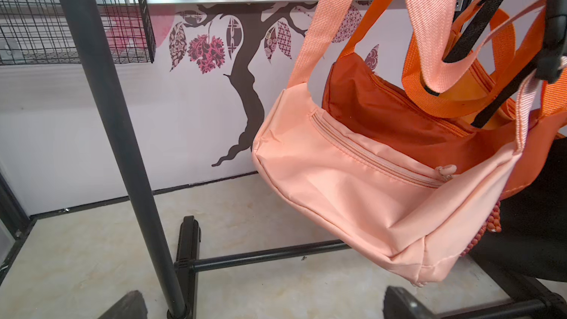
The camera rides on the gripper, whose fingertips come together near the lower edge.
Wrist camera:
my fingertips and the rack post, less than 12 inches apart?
yes
